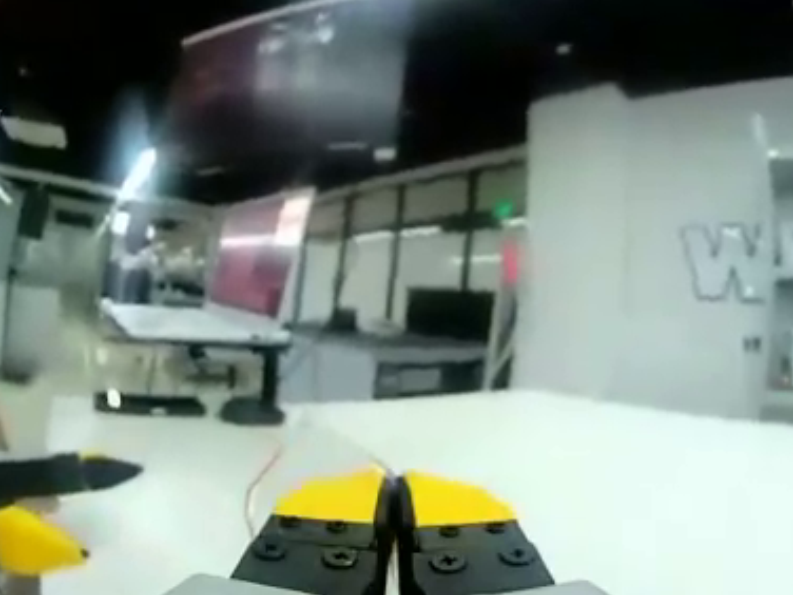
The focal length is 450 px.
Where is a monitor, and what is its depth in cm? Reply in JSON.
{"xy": [260, 237], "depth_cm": 82.3}
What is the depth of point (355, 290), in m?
5.001
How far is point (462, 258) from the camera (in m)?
4.142
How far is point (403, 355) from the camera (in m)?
2.460
